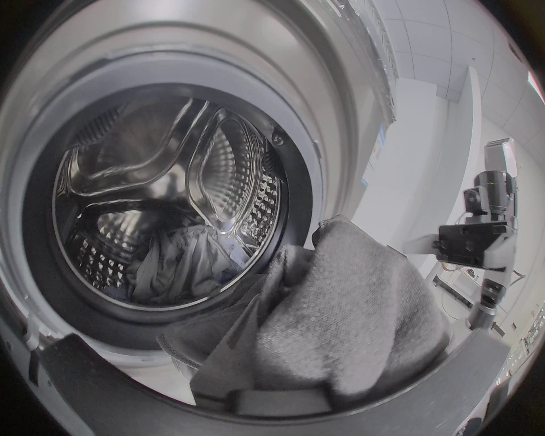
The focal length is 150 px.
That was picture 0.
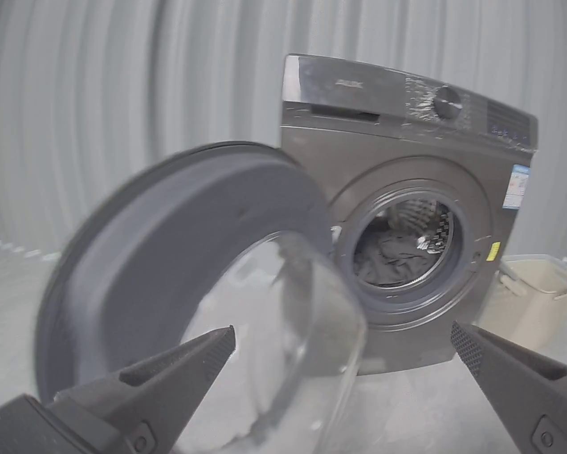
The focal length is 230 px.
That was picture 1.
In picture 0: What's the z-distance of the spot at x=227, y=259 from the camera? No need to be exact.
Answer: The camera sees the spot at x=227, y=259 at a depth of 12 inches.
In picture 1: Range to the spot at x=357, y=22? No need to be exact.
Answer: Along the camera's viewing axis, the spot at x=357, y=22 is 26 inches out.
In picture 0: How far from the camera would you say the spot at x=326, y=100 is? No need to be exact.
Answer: The spot at x=326, y=100 lies at roughly 4 inches from the camera.
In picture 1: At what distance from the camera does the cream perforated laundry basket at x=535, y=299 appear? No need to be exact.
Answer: The image puts the cream perforated laundry basket at x=535, y=299 at a depth of 17 inches.
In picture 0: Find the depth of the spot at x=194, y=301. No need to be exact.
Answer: The spot at x=194, y=301 has a depth from the camera of 9 inches.
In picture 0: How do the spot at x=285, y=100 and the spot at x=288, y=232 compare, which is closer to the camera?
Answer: Out of the spot at x=285, y=100 and the spot at x=288, y=232, closest to the camera is the spot at x=285, y=100.
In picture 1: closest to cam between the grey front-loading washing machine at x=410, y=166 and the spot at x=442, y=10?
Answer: Looking at the grey front-loading washing machine at x=410, y=166 and the spot at x=442, y=10, the camera sits closer to the grey front-loading washing machine at x=410, y=166.
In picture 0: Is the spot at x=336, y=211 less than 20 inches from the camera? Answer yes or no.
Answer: Yes.
